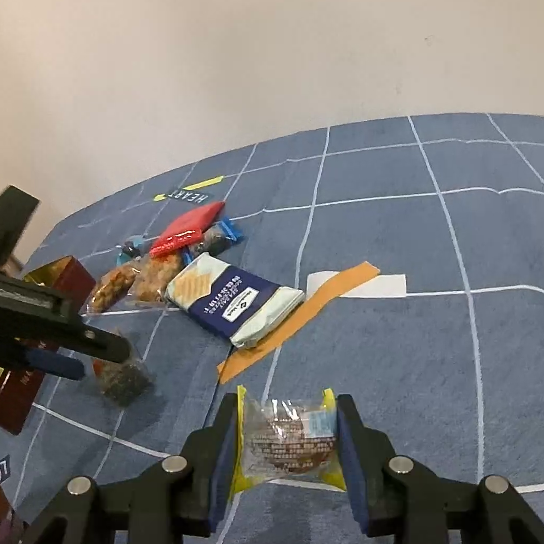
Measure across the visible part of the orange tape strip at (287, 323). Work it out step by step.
Actual size ~ 13.6 cm
Edges: (219, 374), (370, 264)
Size in pixels = sqrt((370 - 219)**2 + (374 - 264)**2) = 187 px
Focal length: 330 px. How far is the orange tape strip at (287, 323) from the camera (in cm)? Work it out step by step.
Depth = focal length * actual size / size in pixels = 330 * 13.6 / 187 = 24.0 cm
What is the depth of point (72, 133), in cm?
51.4
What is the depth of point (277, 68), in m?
0.39
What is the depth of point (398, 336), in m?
0.19
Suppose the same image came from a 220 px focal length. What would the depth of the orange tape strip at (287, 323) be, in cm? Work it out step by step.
Depth = focal length * actual size / size in pixels = 220 * 13.6 / 187 = 16.0 cm
